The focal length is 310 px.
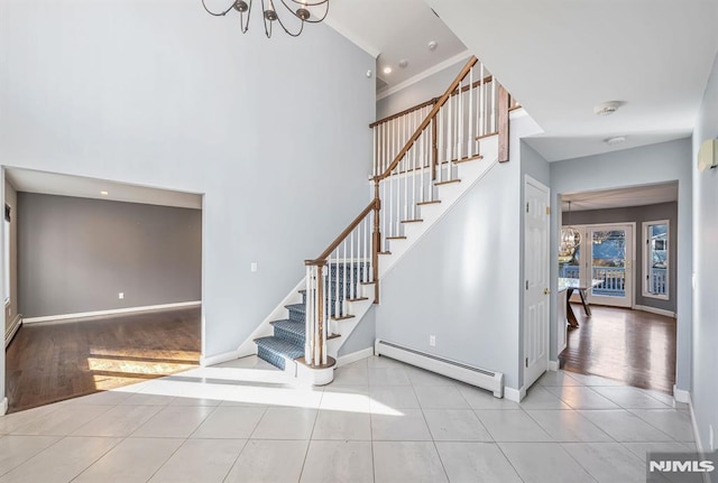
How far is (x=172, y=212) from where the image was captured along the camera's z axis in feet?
23.6

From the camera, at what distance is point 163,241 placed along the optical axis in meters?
7.04

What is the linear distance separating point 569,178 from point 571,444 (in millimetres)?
2732

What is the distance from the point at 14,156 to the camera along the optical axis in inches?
101

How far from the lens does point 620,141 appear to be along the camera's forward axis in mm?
2975

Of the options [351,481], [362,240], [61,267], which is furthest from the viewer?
[61,267]

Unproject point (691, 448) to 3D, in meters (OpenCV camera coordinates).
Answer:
(2.35, 1.47, 2.19)

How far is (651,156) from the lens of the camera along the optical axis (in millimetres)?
3064

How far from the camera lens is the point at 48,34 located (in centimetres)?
275

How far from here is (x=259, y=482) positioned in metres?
1.85

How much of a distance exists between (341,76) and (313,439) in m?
5.23

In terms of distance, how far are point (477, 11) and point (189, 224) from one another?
25.1ft

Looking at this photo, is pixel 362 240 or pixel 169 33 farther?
pixel 362 240

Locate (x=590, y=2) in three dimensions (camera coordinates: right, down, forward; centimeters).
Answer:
(96, -99, 129)

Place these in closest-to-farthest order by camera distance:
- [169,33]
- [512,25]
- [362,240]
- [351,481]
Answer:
[512,25] → [351,481] → [169,33] → [362,240]

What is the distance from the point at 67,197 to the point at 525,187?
767 cm

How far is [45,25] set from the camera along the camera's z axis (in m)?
2.73

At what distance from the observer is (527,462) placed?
2035 millimetres

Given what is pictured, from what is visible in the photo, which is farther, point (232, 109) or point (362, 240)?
point (362, 240)

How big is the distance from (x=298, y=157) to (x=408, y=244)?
2.16 m

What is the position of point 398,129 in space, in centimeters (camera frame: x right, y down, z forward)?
(69, -193, 534)

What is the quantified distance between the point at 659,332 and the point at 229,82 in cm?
805

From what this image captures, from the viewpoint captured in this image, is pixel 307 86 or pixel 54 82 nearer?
pixel 54 82
